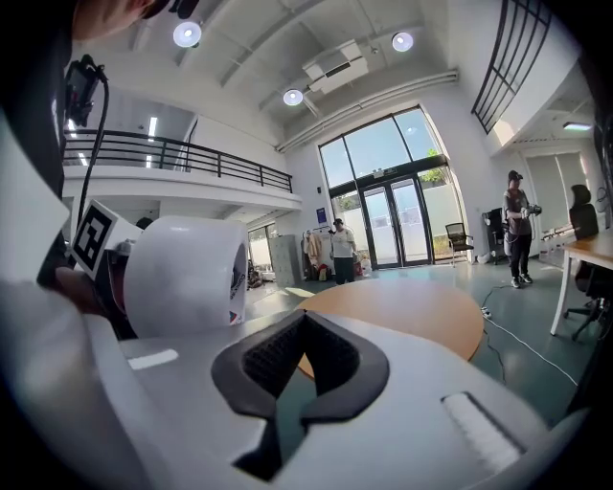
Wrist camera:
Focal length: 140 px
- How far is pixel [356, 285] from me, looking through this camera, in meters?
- 1.06 metres
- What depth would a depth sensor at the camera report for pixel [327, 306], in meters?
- 0.83 metres
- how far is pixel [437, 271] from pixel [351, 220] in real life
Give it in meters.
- 2.66 metres
